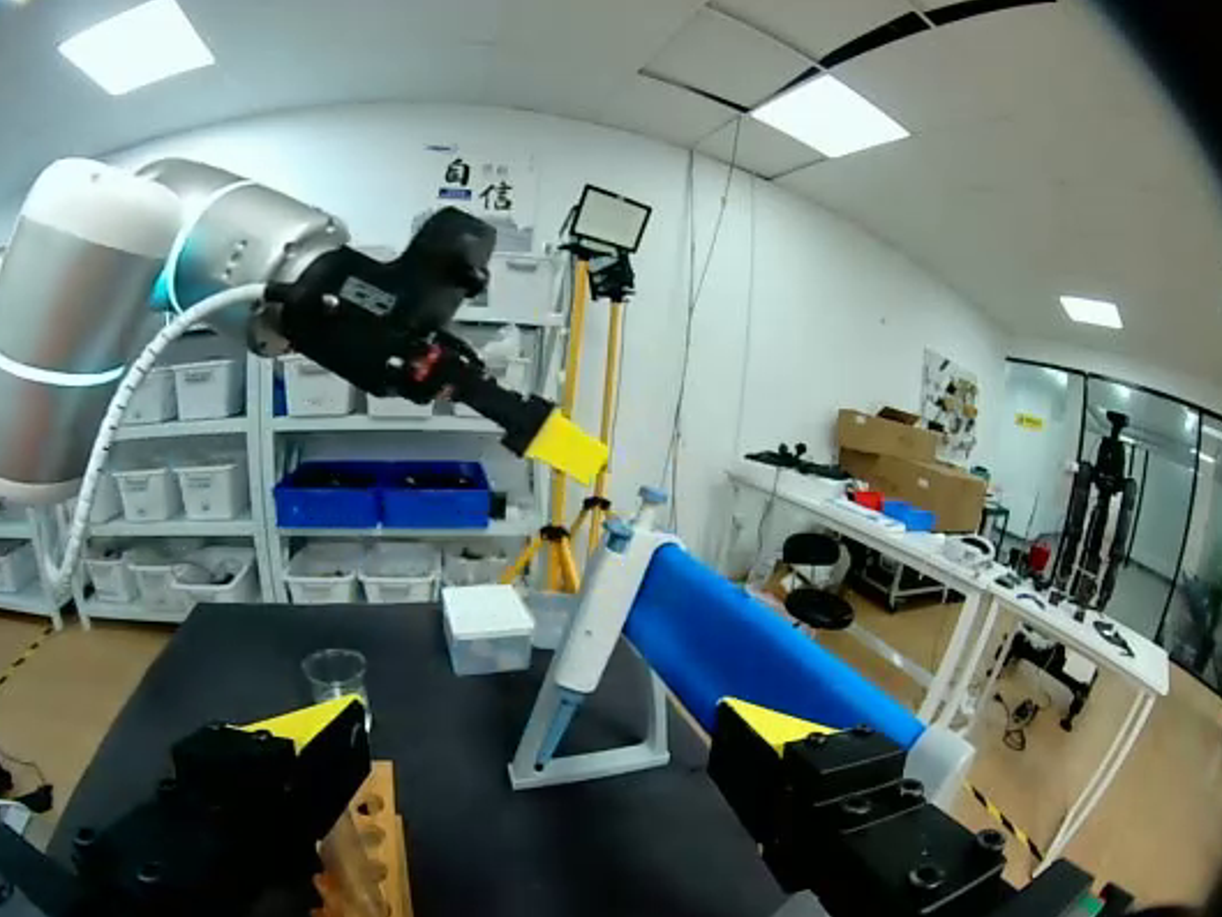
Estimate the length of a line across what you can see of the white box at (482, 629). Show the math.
Actual span: about 10.6 cm
Endpoints: (447, 633), (532, 625)
Span in the image = sqrt((532 - 447)^2 + (633 - 625)^2) = 85 px
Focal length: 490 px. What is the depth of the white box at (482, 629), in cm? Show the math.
Depth = focal length * actual span / span in the image = 490 * 10.6 / 85 = 61.1 cm
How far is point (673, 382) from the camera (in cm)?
252.0
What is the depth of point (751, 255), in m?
2.395
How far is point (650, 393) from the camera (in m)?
2.508
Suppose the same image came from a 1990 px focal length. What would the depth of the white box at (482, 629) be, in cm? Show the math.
Depth = focal length * actual span / span in the image = 1990 * 10.6 / 85 = 248.2 cm
